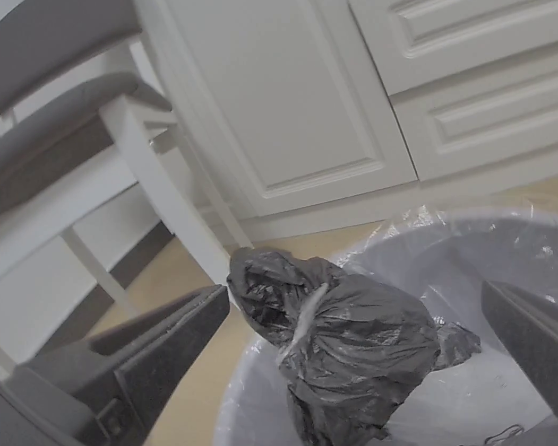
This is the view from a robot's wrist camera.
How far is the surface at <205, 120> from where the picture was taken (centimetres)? Maybe 58.7 centimetres.
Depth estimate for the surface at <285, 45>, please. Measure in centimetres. It's roughly 41.0 centimetres from the lens.
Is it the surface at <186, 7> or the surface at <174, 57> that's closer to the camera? The surface at <186, 7> is nearer the lens.
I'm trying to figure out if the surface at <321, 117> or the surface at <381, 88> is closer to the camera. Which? The surface at <381, 88> is nearer.
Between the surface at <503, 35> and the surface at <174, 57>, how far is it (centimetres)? Somewhere around 62.1 centimetres.
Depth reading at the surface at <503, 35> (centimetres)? The surface at <503, 35> sits about 24.3 centimetres away.
